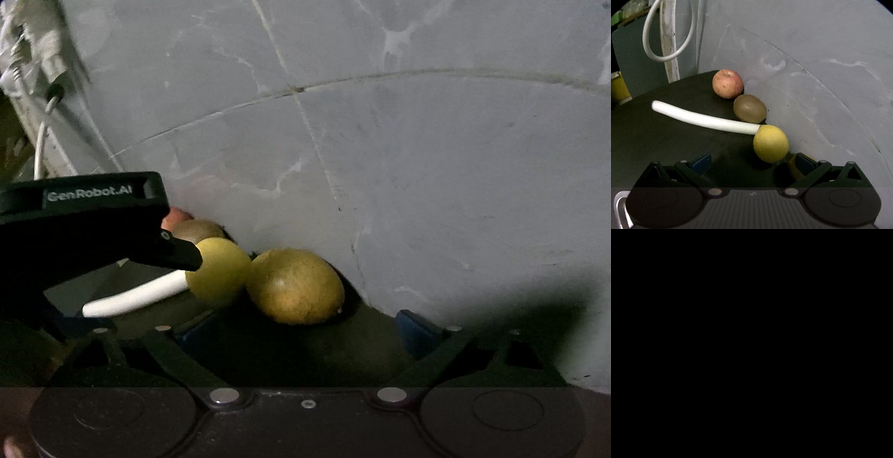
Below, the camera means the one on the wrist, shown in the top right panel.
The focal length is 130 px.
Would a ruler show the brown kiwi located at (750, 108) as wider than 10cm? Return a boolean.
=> false
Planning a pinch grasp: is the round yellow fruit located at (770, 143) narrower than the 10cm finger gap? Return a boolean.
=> true
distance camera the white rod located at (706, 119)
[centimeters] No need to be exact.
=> 21cm or so.
